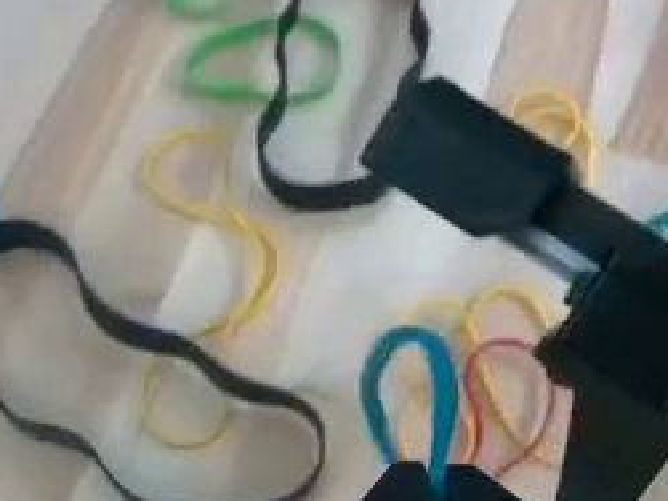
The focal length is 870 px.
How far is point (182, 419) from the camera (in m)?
0.289
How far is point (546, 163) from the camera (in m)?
0.153
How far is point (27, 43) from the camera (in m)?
0.358
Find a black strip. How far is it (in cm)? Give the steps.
Position in the image: (11, 235)
Edges: (75, 452), (158, 328)
Size in the image = √((158 − 75)² + (452 − 328)²) = 149 px
Real size ≈ 5.0 cm
Distance from the camera = focal length × real size ÷ size in the image = 870 × 5.0 ÷ 149 = 29.2 cm
